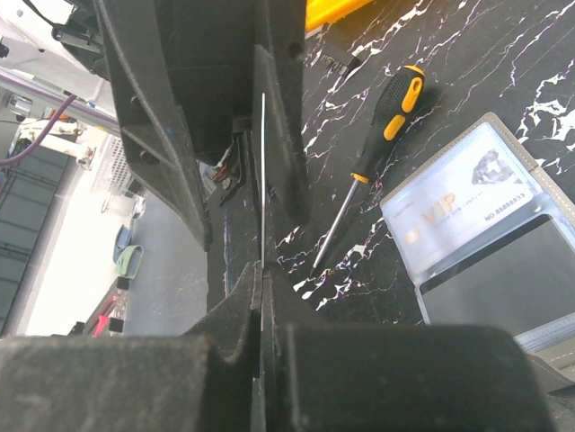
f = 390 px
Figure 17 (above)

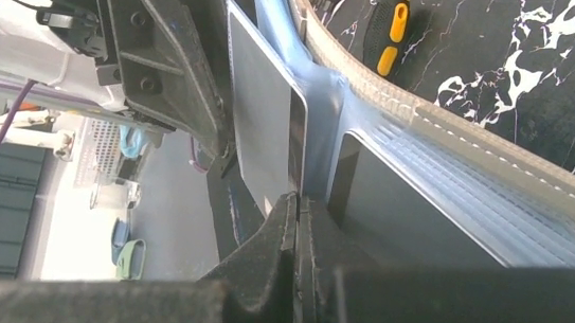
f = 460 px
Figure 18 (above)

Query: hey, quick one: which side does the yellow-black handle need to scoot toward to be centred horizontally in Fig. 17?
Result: Left
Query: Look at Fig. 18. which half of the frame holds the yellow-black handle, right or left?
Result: Right
